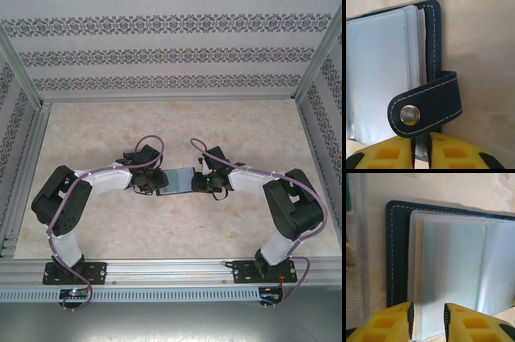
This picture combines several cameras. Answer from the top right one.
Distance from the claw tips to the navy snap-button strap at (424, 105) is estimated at 4.0 centimeters.
